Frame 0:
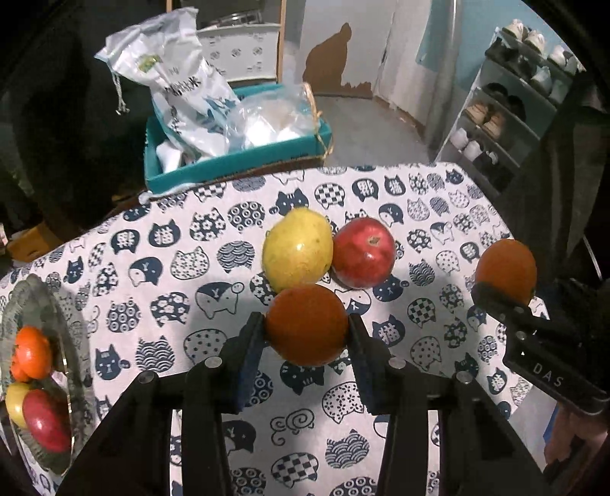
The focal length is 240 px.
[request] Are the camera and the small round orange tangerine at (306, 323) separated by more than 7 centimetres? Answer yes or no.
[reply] yes
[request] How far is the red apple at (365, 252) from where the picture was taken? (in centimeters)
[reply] 20.6 centimetres or so.
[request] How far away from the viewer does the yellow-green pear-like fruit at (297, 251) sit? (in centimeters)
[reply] Roughly 19.7 centimetres.
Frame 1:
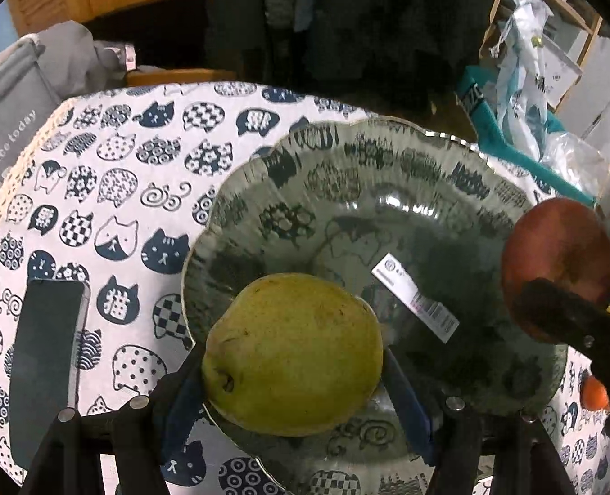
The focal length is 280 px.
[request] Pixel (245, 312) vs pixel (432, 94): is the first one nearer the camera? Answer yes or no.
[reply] yes
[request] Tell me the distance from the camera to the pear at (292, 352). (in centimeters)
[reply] Roughly 8.1 centimetres.
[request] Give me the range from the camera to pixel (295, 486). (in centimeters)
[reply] Roughly 9.4 centimetres.
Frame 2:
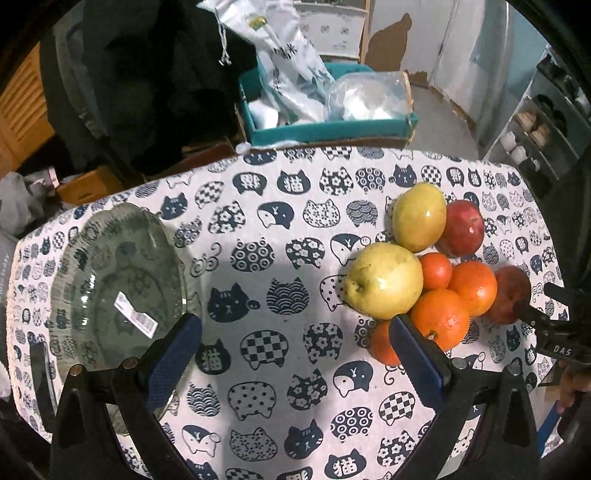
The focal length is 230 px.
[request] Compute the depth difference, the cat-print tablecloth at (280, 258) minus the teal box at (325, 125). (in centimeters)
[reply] Depth difference is -12.6 centimetres.
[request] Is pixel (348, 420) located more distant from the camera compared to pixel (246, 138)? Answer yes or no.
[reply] no
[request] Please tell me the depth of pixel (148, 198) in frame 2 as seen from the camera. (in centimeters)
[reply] About 24.5 centimetres from the camera.
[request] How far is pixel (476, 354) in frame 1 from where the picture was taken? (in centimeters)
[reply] Approximately 15.8 centimetres.
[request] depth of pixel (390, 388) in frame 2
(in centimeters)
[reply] Depth: 17.5 centimetres.
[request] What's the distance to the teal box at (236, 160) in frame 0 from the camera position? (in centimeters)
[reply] That's 35.8 centimetres.
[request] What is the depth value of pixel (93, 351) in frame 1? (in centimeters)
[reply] 14.0 centimetres from the camera.
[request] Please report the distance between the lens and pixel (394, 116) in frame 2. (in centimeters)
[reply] About 37.3 centimetres.
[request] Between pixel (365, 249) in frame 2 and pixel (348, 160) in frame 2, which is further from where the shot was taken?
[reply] That would be pixel (348, 160) in frame 2.
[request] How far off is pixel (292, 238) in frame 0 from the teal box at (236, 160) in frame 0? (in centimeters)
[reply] Looks like 23.9 centimetres.
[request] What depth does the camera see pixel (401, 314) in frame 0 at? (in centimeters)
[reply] Pixel (401, 314) in frame 0 sits about 23.9 centimetres away.
